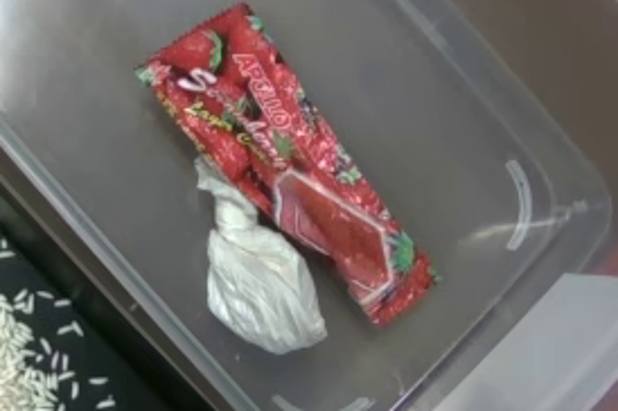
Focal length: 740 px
**Question:** From this vantage point, how far off is the red snack wrapper at (222,82)?
**Answer:** 28.2 centimeters

**Question:** What would a ruler say the red snack wrapper at (222,82) is, lengthwise?
**Answer:** 13.4 centimeters

